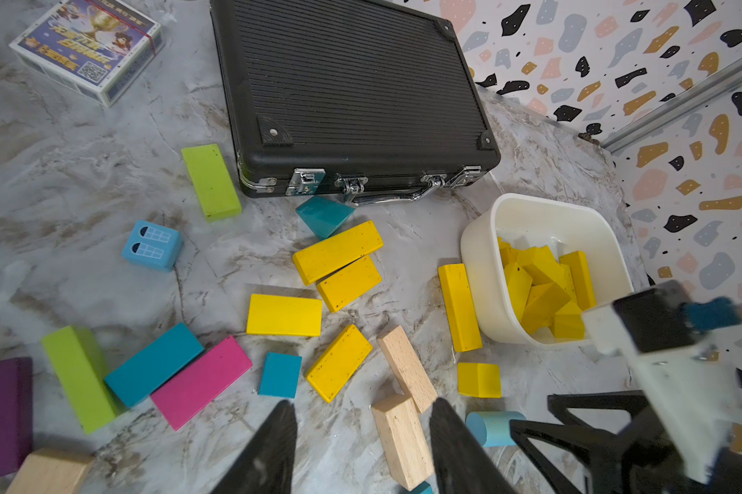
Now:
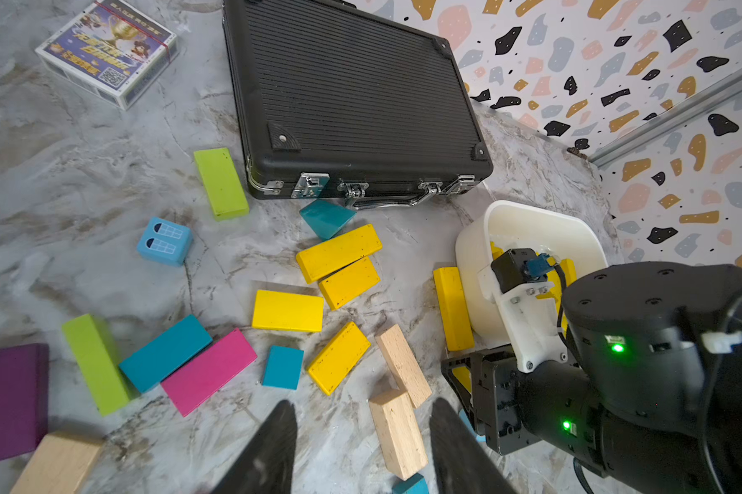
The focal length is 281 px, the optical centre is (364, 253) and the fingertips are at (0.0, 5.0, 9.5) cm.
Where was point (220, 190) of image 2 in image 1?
[210, 189]
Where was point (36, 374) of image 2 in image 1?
[17, 390]
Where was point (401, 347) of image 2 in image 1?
[405, 349]
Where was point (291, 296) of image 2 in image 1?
[288, 299]
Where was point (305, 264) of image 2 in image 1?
[302, 265]
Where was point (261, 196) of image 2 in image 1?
[253, 194]
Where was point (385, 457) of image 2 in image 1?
[389, 464]
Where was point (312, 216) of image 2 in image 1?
[309, 213]
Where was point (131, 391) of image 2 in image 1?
[117, 405]
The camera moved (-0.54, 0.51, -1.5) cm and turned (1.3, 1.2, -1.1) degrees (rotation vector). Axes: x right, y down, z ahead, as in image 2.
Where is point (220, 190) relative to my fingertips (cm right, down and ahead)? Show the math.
In image 1: (210, 189)
Lens distortion: small
With the camera's turn undone = (210, 189) rotated by (-1.3, -1.2, 1.1) degrees = (204, 192)
Shift in x = 204 − 220 = -16 px
Pixels from centre = 204 − 364 = -160 px
Depth = (focal length × move right − pixels from centre × move ahead) ÷ shift = (281 × (-0.54) − (-160) × (-1.5)) ÷ (-16) = (-151.74 − 240) ÷ (-16) = -391.74 ÷ (-16) = 24.5 cm
Right of the camera ≈ -12.5 cm
Down from the camera ≈ -5.2 cm
From the fingertips = (right, down, depth) − fingertips = (-12.5, -5.2, 24.5) − (0.0, 5.0, 9.5) = (-12.5, -10.2, 15.0) cm
Would the fingertips close on that exact spot? no
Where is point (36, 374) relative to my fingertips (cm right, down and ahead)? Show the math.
In image 1: (17, 390)
Lens distortion: small
With the camera's turn undone = (17, 390) rotated by (-1.3, -1.2, 1.1) degrees = (-5, 395)
Shift in x = -5 − 36 = -41 px
Pixels from centre = -5 − 364 = -369 px
Depth = (focal length × move right − pixels from centre × move ahead) ÷ shift = (281 × (-0.54) − (-369) × (-1.5)) ÷ (-41) = (-151.74 − 553.5) ÷ (-41) = -705.24 ÷ (-41) = 17.2 cm
Right of the camera ≈ -20.2 cm
Down from the camera ≈ 6.9 cm
From the fingertips = (right, down, depth) − fingertips = (-20.2, 6.9, 17.2) − (0.0, 5.0, 9.5) = (-20.2, 1.9, 7.7) cm
Would the fingertips close on that exact spot? no
